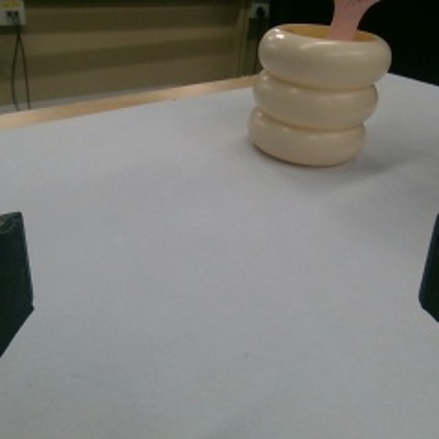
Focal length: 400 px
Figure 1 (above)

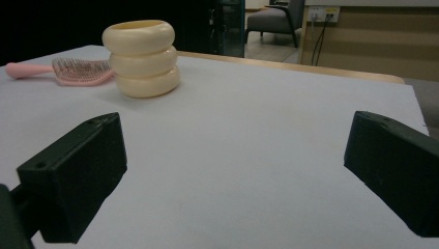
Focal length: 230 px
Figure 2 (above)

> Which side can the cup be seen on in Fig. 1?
Right.
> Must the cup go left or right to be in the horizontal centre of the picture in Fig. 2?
Right.
